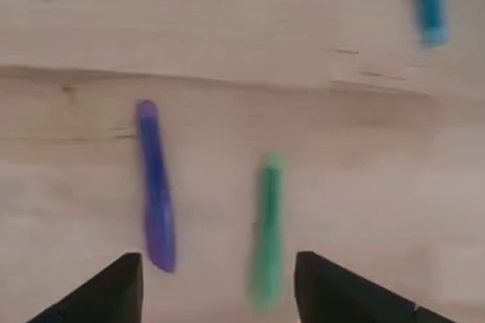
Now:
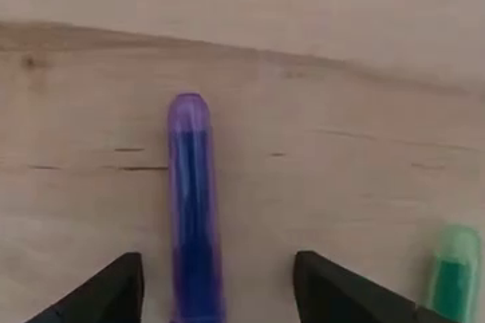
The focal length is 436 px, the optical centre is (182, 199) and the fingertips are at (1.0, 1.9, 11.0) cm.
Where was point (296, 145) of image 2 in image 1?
[199, 119]
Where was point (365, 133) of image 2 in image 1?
[229, 111]
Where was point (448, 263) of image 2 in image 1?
[270, 169]
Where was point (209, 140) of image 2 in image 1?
[158, 121]
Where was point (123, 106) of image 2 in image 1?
[114, 107]
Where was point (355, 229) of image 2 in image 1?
[227, 156]
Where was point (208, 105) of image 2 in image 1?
[155, 105]
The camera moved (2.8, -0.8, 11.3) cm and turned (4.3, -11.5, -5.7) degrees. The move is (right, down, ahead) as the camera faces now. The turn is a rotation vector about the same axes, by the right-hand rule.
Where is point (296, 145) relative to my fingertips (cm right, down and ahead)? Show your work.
In image 1: (199, 119)
Lens distortion: small, but the parallax is too slight for a reliable depth
Depth by eye ≈ 10.5 cm
Right of the camera = (x − centre x) × depth ÷ focal length = (296 − 182) × 10.5 ÷ 436 = 2.7 cm
Down from the camera = (y − centre y) × depth ÷ focal length = (145 − 199) × 10.5 ÷ 436 = -1.3 cm
From the fingertips = (right, down, depth) − fingertips = (2.7, -1.3, 10.5) − (1.0, 1.9, 11.0) = (1.7, -3.2, -0.5) cm
Between the fingers? no
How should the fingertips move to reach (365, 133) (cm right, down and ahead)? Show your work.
In image 1: (229, 111)
Lens distortion: small
Without the rotation = (229, 111) rotated by (-4.3, 11.5, 5.7) degrees = (327, 151)
Disparity in x = 327 − 365 = -38 px
Pixels from centre = 327 − 182 = 145 px
Depth = (focal length × move right − pixels from centre × move ahead) ÷ disparity = (436 × 2.8 − 145 × 11.3) ÷ (-38) = (1220.8 − 1638.5) ÷ (-38) = -417.7 ÷ (-38) = 11.0 cm
Right of the camera = (x − centre x) × depth ÷ focal length = (365 − 182) × 11.0 ÷ 436 = 4.6 cm
Down from the camera = (y − centre y) × depth ÷ focal length = (133 − 199) × 11.0 ÷ 436 = -1.7 cm
From the fingertips = (right, down, depth) − fingertips = (4.6, -1.7, 11.0) − (1.0, 1.9, 11.0) = (3.6, -3.6, 0.0) cm
Between the fingers? no
